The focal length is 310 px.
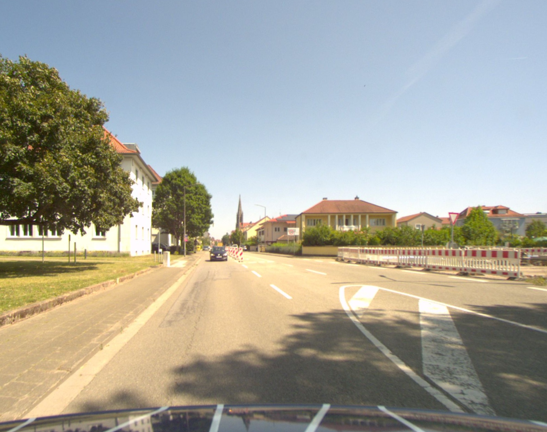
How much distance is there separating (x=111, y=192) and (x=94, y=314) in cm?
844

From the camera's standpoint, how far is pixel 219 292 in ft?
34.8

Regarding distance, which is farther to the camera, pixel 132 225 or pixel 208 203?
pixel 208 203

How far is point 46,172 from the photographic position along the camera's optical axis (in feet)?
32.3

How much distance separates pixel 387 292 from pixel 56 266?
58.5ft

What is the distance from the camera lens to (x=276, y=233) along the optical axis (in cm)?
7192

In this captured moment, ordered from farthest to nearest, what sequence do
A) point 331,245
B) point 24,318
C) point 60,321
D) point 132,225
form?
point 331,245, point 132,225, point 60,321, point 24,318

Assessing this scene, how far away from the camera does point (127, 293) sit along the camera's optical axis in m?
9.29

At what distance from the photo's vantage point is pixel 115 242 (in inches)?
1142

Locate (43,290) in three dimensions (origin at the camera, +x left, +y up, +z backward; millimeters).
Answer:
(6567, -2075, -7831)

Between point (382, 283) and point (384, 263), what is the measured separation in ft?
26.1

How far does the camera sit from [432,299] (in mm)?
9024

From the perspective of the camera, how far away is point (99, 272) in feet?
45.0

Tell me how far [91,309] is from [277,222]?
65578 millimetres

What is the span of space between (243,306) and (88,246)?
26.9 metres

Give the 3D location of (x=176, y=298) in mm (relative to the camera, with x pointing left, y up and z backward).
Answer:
(3146, -2624, -9510)

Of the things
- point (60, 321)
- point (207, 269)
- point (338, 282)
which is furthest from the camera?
point (207, 269)

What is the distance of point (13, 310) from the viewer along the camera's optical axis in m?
5.27

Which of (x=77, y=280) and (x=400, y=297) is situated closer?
(x=400, y=297)

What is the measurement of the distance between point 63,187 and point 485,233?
34978 mm

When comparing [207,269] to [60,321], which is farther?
[207,269]

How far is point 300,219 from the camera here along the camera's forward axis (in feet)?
193

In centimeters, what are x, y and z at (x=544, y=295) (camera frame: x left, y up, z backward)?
(-726, -226, -983)
